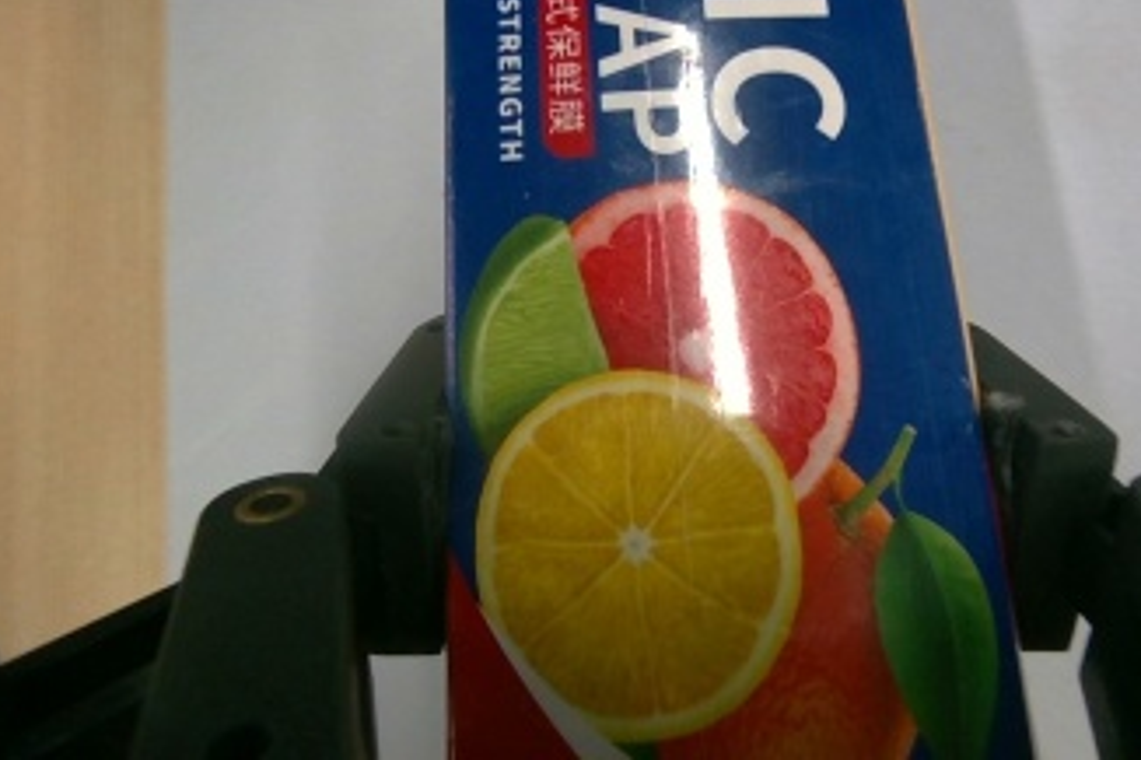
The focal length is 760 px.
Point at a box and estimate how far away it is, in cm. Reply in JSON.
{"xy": [729, 586], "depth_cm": 6.8}
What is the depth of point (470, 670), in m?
0.07
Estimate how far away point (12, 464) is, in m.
0.19
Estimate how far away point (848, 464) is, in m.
0.07
